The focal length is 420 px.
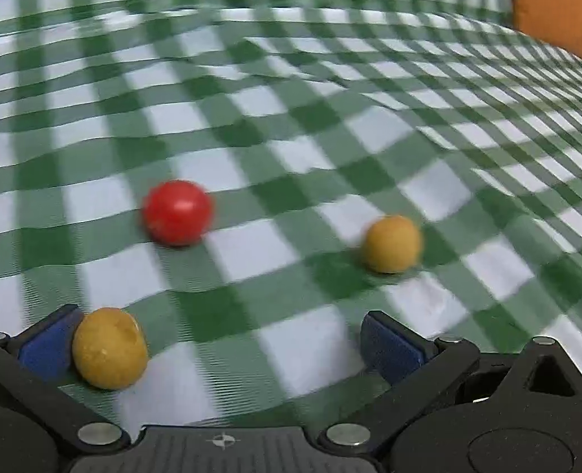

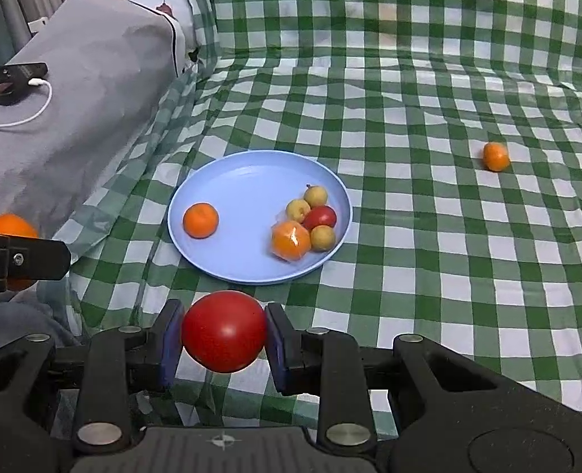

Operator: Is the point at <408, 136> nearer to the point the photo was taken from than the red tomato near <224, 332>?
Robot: no
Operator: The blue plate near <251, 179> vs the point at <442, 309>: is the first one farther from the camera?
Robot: yes
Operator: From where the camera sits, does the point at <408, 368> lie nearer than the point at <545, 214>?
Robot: yes
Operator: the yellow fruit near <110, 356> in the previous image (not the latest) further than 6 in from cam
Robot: no
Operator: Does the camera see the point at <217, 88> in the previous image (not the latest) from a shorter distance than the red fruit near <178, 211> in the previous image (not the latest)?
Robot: no
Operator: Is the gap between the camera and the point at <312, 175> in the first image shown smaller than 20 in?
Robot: yes
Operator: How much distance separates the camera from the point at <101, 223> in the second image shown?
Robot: 17.0 in
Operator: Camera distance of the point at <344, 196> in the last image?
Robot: 17.9 in
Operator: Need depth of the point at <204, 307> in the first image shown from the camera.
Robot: 6.1 in
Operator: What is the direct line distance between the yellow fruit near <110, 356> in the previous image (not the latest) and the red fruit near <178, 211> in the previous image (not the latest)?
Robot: 2.9 in
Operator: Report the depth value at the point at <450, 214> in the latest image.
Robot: 18.1 in
